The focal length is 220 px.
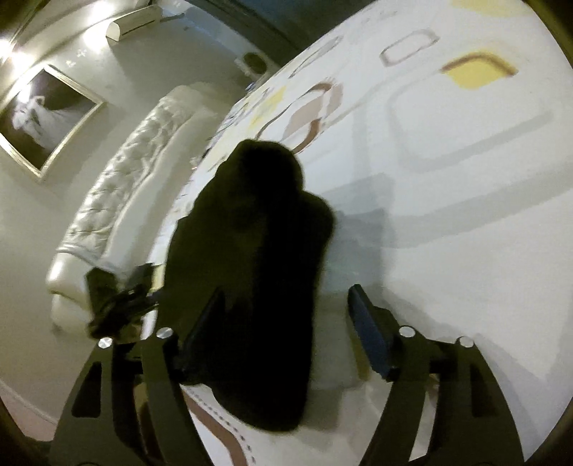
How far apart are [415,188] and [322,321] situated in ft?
0.378

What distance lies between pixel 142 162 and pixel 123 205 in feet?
1.013

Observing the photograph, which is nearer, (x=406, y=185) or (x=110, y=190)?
(x=406, y=185)

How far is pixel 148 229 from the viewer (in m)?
1.011

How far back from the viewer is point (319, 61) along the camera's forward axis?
1.837 ft

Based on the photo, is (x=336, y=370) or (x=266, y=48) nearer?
(x=336, y=370)

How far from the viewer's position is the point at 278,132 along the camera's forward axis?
430 millimetres

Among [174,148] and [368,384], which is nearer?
[368,384]

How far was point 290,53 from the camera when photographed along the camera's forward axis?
215.0 cm

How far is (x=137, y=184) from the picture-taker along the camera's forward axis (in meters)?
1.059

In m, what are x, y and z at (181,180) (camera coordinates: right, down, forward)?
(-0.634, -0.304, 1.189)

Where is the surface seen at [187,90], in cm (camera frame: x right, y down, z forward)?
(-81.0, -113.6, 139.0)

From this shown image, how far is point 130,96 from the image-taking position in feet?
4.221

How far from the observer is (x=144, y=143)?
3.749 ft

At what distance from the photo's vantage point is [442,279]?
0.315 feet

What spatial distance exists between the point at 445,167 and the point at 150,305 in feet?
1.470

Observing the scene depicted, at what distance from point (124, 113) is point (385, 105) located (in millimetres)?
1969

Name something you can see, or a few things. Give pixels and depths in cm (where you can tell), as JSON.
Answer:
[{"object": "pants", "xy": [258, 251]}, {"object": "tufted white headboard", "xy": [121, 186], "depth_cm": 100.2}]
